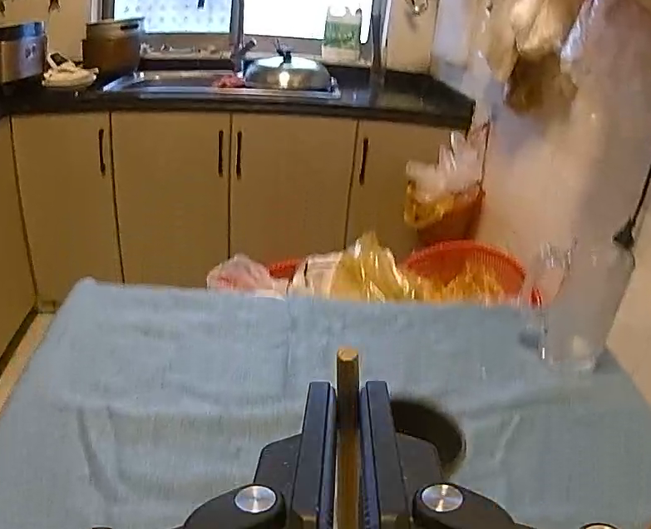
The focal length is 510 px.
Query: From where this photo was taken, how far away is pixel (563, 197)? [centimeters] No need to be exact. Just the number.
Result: 91
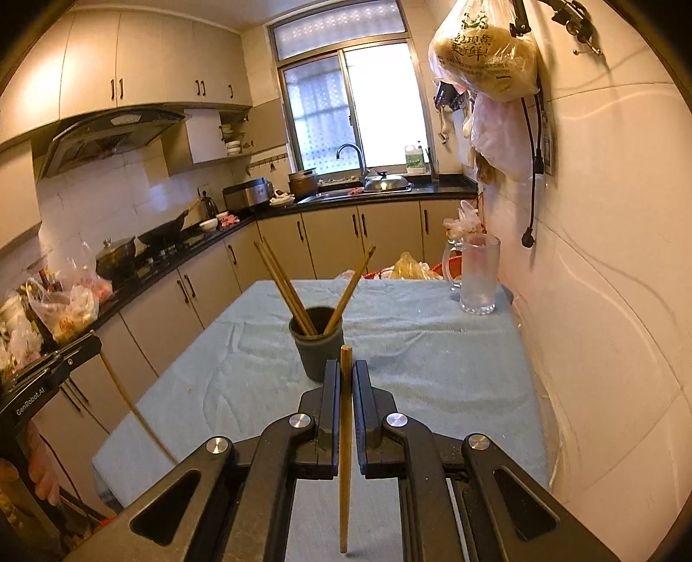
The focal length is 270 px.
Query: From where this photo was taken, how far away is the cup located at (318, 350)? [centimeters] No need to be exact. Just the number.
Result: 37
